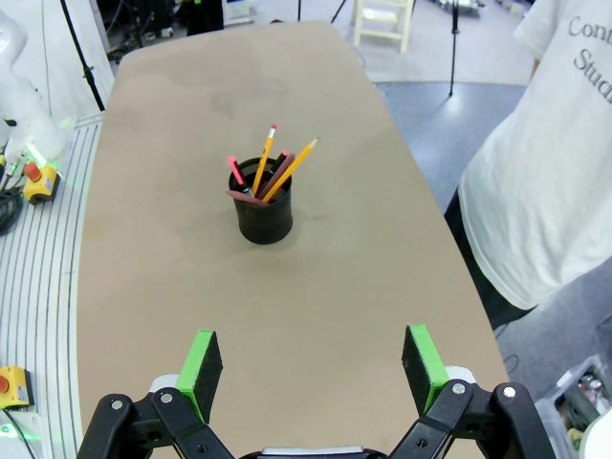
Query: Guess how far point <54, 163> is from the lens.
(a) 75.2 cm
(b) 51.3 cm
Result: (a) 75.2 cm
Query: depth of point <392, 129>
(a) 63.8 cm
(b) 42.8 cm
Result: (a) 63.8 cm
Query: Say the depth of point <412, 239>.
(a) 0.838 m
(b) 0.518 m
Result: (b) 0.518 m
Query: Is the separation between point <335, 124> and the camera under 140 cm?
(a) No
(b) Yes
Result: (b) Yes
